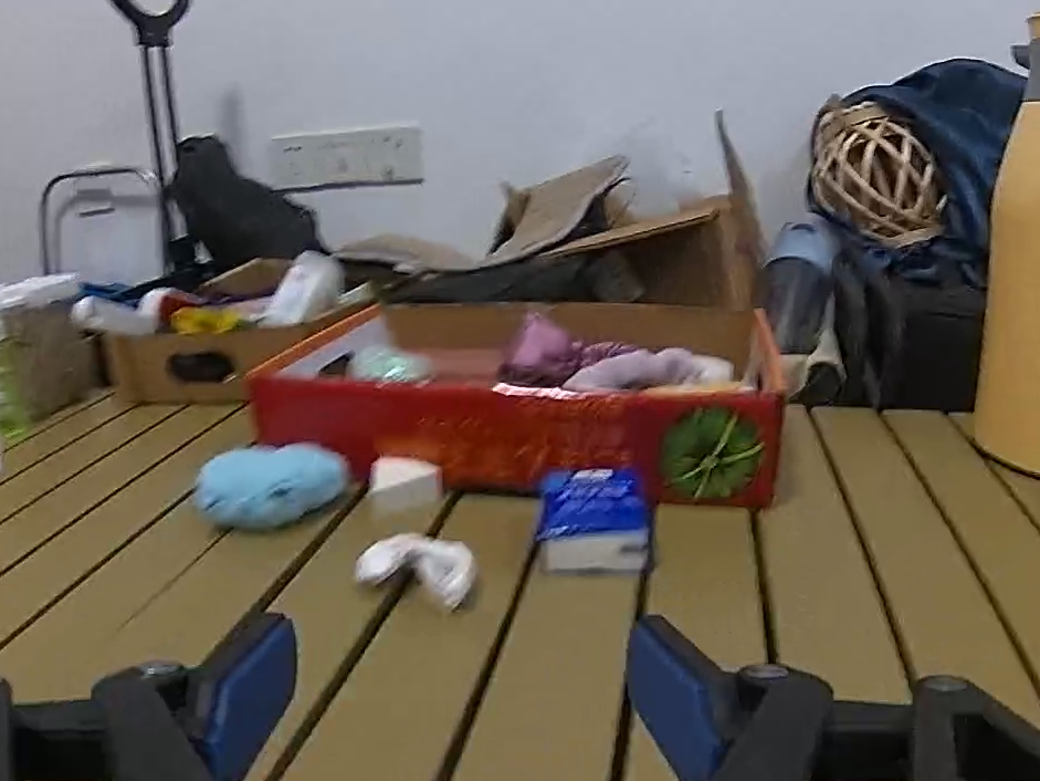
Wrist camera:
grip width for the blue tissue pack (m) = 0.055
length (the light blue plush) (m) = 0.094
depth of the light blue plush (m) = 0.447
depth to the white sponge wedge (m) = 0.474
closer: the crumpled white sock or the red cardboard box = crumpled white sock
